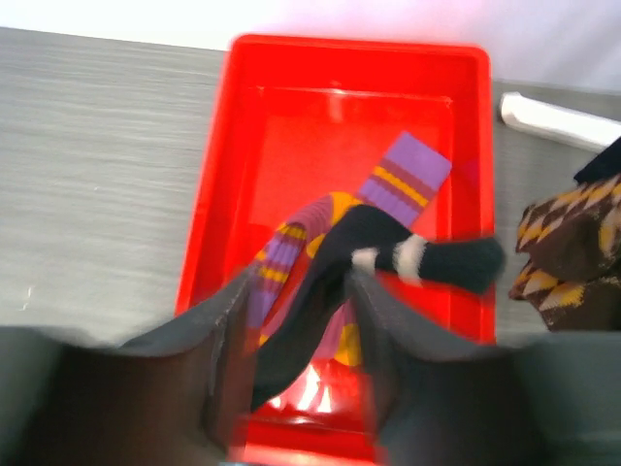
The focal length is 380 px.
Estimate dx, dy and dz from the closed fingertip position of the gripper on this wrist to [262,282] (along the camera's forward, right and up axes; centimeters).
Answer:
(25.1, -4.9, -3.5)

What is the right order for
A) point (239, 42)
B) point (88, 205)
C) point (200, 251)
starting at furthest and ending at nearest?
point (88, 205) > point (239, 42) > point (200, 251)

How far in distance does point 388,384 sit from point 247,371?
53mm

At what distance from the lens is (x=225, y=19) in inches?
18.63

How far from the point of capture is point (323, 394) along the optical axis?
39.5 cm

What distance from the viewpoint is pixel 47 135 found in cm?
50.6

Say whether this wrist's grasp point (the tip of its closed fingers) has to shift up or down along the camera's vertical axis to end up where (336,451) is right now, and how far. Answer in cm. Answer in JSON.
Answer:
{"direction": "down", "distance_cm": 17.1}

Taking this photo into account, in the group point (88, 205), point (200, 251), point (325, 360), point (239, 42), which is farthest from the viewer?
point (88, 205)

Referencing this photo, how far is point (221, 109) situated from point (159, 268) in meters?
0.197

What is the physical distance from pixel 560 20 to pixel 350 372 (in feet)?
1.411

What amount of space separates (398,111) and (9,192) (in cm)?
51.1

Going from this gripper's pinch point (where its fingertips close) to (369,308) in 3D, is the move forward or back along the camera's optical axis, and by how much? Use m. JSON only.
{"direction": "back", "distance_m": 0.045}

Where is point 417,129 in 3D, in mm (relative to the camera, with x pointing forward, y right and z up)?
(474, 132, 129)

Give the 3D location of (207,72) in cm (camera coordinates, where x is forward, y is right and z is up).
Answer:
(51.9, -14.4, 22.0)

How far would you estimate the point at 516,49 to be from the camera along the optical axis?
44.0 cm

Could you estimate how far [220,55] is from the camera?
0.525 metres

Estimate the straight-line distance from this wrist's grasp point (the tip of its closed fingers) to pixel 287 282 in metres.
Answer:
0.268

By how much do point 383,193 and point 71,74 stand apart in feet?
1.534

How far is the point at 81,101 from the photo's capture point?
517mm

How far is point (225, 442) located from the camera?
0.088 metres

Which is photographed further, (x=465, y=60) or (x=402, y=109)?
(x=402, y=109)

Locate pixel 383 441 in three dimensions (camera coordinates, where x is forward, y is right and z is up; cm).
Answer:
(8.4, 1.6, -4.6)

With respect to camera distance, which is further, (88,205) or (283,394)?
(88,205)

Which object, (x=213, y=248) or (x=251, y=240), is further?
(x=251, y=240)

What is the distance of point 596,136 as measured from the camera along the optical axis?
17.36 inches

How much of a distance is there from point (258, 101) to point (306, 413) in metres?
0.376

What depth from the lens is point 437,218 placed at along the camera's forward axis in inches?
17.39
